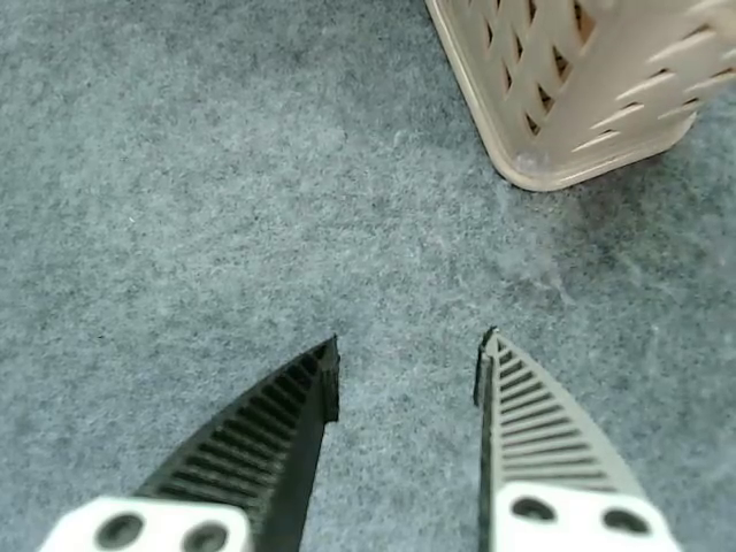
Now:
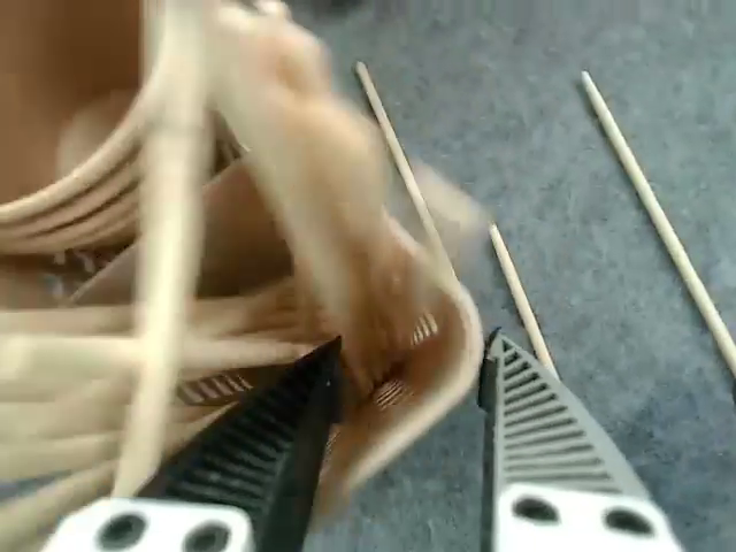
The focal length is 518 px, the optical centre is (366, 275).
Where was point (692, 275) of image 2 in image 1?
out of view
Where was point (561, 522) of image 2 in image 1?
on the gripper
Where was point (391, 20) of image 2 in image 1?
out of view
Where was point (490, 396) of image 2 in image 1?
on the gripper
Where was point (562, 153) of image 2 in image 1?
out of view
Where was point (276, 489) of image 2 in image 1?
on the gripper
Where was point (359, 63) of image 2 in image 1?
out of view
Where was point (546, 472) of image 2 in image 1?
on the gripper
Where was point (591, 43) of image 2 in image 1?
out of view
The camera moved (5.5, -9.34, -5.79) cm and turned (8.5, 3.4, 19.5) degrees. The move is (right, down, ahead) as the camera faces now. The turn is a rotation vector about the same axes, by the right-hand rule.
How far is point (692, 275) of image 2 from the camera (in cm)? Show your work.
Same point in image 1: out of view, so can't triangulate
Depth ≈ 24.6 cm
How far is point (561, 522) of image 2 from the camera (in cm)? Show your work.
Same point in image 1: it moves with the camera, so can't triangulate
Depth ≈ 7.2 cm
